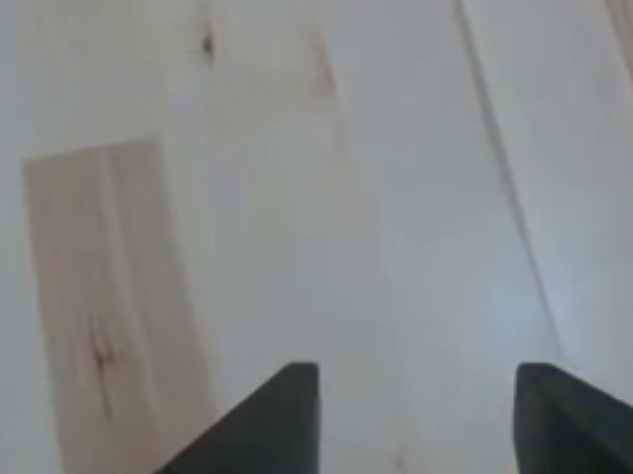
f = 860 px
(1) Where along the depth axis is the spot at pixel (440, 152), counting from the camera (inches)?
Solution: 9.6
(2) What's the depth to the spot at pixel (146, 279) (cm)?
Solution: 23.0
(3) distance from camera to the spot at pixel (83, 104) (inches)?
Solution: 9.6
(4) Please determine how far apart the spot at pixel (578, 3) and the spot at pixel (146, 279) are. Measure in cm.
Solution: 15.2
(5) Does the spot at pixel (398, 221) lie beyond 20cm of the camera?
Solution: Yes.
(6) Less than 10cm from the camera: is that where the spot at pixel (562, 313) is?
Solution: No.
